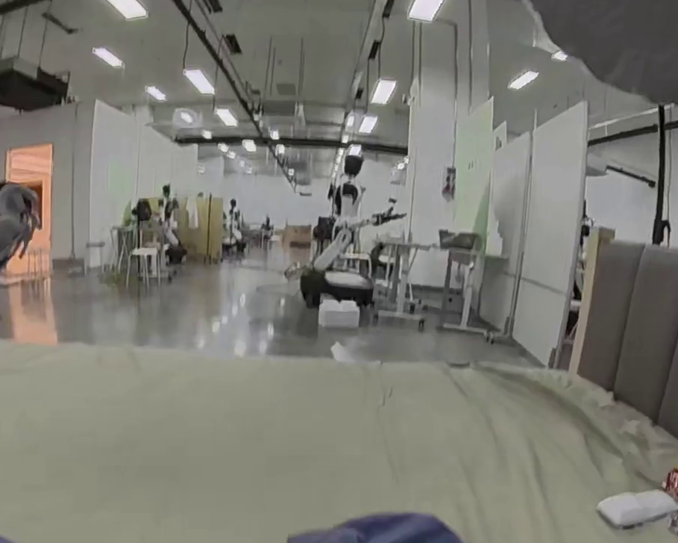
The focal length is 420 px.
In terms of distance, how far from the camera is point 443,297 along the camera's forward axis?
15.541ft

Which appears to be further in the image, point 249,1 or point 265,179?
point 265,179

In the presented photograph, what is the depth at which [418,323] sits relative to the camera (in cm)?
391.4

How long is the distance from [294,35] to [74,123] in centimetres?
390.4

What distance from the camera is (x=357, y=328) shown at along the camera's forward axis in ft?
11.431

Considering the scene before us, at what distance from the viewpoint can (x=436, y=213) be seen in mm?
5778

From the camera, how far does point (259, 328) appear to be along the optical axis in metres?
3.286

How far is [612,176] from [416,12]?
534.4cm

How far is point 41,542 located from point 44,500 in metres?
0.074

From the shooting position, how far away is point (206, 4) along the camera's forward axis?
236.08 inches

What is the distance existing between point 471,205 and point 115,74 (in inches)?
255.12

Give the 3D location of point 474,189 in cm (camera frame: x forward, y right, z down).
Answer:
(393.7, 127.8, -81.2)

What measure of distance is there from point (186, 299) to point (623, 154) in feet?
27.047

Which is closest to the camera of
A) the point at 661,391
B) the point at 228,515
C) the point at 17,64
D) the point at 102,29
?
the point at 228,515

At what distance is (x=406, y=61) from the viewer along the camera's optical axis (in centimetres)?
646.6

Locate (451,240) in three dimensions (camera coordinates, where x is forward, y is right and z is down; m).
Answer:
(3.713, 0.992, -0.293)

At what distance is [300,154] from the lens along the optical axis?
23.605ft

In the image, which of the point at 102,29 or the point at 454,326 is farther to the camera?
the point at 102,29

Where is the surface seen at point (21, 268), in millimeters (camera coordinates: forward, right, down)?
(5258, -4750, -299)

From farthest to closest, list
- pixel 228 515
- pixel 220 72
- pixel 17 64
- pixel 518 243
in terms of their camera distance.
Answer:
pixel 220 72 > pixel 17 64 > pixel 518 243 > pixel 228 515

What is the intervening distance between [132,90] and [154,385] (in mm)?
7825

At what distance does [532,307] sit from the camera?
2976 mm
